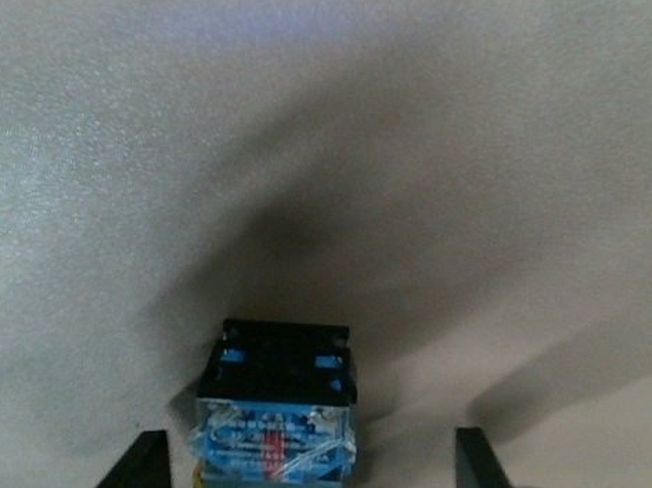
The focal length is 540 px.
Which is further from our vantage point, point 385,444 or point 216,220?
point 385,444

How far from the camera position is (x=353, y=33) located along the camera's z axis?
10.4 centimetres

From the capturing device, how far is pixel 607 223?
120 mm

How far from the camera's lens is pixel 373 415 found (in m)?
0.152

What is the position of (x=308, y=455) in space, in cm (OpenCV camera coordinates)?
(-0.4, 4.8, 12.0)

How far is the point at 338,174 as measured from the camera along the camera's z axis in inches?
4.66

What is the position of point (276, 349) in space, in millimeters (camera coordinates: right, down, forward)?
(-12, 25, 129)

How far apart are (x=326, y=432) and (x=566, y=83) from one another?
0.293 feet

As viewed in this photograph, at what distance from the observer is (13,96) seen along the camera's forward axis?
11.4 centimetres

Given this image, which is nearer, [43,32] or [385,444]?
[43,32]

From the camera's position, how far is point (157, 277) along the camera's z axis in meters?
0.133

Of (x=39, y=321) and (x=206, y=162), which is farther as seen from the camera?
(x=39, y=321)

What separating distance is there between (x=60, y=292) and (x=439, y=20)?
0.360 ft

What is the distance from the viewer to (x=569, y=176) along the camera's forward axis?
0.378 feet

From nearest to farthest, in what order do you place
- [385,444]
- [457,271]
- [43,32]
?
[43,32]
[457,271]
[385,444]

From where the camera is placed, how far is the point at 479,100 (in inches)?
4.29

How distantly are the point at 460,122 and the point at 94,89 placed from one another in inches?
2.99

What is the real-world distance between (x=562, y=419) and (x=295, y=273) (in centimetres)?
8.8

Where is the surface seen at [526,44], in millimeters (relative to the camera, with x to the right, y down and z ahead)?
(39, -39, 103)

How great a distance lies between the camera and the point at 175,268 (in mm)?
132

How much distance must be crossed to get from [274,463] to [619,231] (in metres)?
0.095

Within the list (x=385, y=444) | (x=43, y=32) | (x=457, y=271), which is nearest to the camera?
(x=43, y=32)

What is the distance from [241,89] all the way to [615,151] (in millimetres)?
80
